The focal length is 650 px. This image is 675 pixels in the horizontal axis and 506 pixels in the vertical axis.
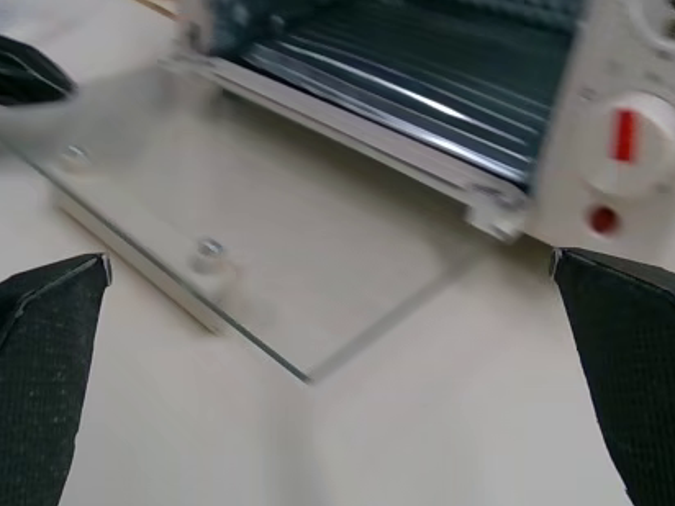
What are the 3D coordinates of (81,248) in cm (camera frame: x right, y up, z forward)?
(-11.6, 0.2, 28.9)

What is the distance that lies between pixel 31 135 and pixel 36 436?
1.111 ft

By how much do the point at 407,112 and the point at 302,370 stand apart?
18.0 centimetres

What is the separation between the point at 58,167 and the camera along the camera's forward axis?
32.7cm

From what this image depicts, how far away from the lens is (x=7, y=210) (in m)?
0.307

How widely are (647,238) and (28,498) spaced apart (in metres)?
0.259

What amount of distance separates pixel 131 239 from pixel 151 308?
42 millimetres

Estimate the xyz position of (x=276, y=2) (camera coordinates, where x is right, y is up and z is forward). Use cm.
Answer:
(-4.2, 17.3, 43.7)

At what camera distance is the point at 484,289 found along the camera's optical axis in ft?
0.954

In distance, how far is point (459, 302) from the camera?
283mm

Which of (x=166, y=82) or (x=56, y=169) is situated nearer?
(x=56, y=169)

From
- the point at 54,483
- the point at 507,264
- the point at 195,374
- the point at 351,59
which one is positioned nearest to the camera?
the point at 54,483

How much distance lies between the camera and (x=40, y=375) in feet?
0.249

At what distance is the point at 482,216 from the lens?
29.5cm

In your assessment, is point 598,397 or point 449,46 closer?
point 598,397

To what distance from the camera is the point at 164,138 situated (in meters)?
0.381

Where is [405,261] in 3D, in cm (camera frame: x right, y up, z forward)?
(3.1, -0.3, 30.3)

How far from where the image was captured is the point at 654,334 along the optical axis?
0.079m

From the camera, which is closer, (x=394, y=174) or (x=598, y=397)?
(x=598, y=397)

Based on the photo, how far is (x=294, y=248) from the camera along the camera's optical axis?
0.303 meters

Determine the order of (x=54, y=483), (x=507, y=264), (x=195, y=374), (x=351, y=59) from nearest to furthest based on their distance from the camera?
(x=54, y=483) < (x=195, y=374) < (x=507, y=264) < (x=351, y=59)

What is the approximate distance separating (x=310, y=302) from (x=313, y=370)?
0.039 meters

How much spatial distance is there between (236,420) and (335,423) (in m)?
0.033
